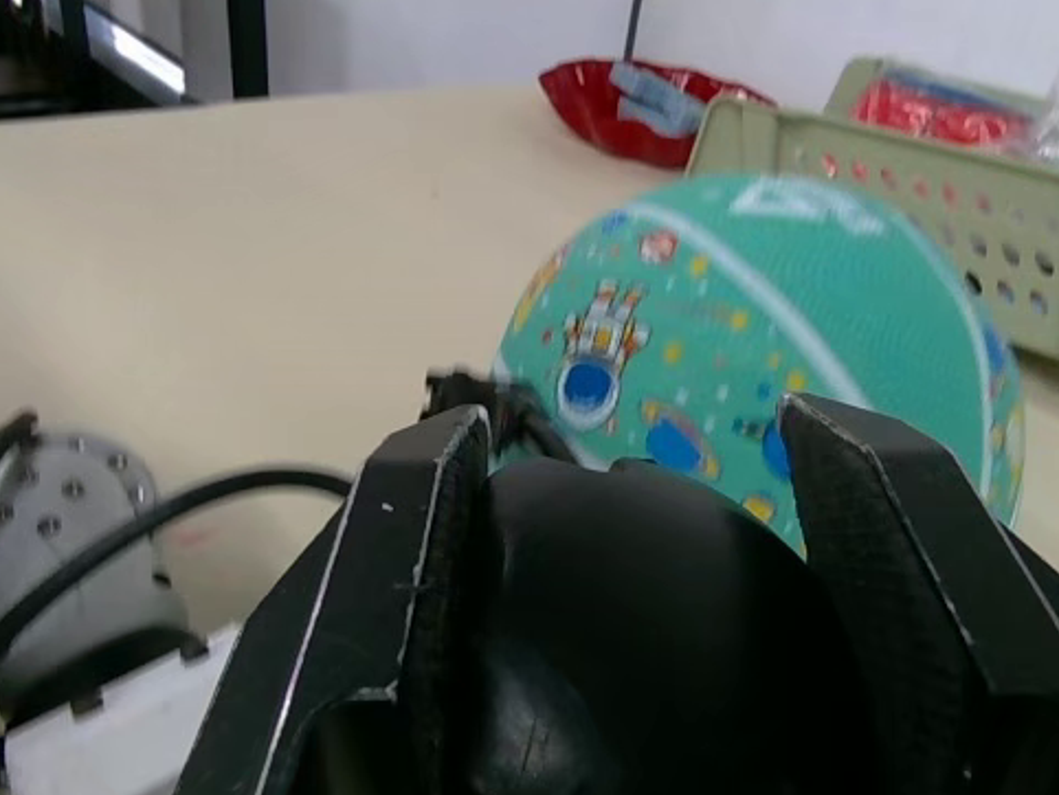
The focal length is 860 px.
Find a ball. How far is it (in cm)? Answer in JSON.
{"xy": [728, 295], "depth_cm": 22.2}
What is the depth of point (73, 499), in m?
0.226
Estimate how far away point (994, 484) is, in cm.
23.2
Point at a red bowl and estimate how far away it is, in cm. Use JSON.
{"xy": [581, 93], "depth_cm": 79.7}
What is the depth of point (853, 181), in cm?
50.7
